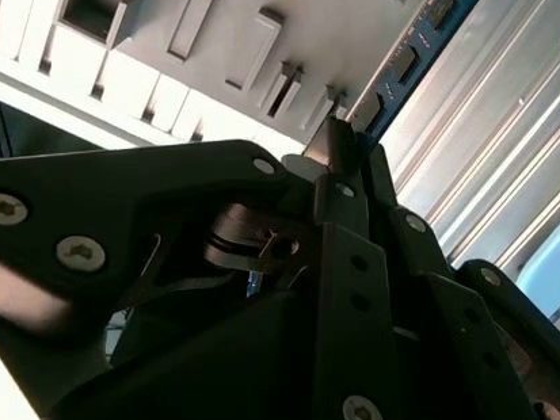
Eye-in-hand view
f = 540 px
is point (501, 136) behind point (476, 332) depth-wise
Format: JSON
=> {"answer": true}
how far away is point (488, 416) from the camera in this shot
In inches, please. Format: JSON
=> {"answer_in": 3.0}
What distance separates point (163, 407) from the camera, in inches? Format: JSON
=> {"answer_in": 2.6}
Give me the depth of point (557, 415). In inches, please. Format: JSON
=> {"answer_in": 4.0}
What is the range offset of point (278, 236) behind point (231, 362), in inches? Format: JSON
=> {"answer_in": 1.5}
